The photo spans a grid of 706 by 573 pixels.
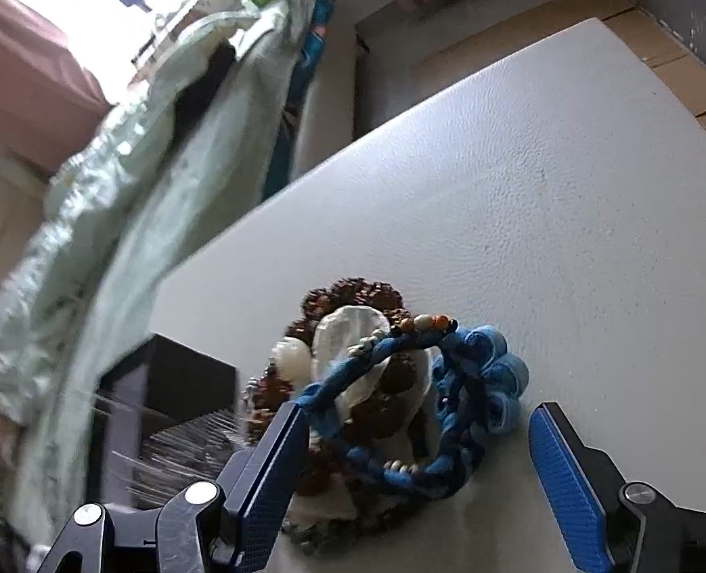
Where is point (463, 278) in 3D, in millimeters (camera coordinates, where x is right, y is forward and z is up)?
(43, 159, 3)

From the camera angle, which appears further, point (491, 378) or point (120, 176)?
point (120, 176)

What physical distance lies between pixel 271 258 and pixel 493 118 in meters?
0.16

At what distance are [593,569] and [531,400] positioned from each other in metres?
0.07

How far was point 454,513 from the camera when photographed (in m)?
0.12

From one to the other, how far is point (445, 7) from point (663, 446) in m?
1.59

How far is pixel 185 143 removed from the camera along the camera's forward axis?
659mm

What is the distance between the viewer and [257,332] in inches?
9.47

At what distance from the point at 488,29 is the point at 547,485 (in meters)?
1.28

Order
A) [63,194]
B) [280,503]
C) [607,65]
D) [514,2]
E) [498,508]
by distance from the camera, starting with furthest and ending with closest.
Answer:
[63,194] → [514,2] → [607,65] → [498,508] → [280,503]

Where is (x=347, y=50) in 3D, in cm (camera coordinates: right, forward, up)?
(-4.1, 118.9, 75.6)

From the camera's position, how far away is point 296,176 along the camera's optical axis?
2.326 ft

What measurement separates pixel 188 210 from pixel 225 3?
138.2 cm

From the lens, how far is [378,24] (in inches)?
56.30

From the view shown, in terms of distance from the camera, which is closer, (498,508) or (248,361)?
(498,508)

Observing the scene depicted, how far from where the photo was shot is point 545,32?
33.65 inches

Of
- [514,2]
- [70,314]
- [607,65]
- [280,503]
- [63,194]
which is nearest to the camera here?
[280,503]

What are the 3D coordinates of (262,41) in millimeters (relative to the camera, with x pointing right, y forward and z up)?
(-218, 795, 538)

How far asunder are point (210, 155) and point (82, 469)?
45.2 centimetres

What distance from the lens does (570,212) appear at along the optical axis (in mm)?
137

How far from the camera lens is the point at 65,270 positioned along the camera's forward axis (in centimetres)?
75.3

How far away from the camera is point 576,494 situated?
0.07 m

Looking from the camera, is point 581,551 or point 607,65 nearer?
point 581,551
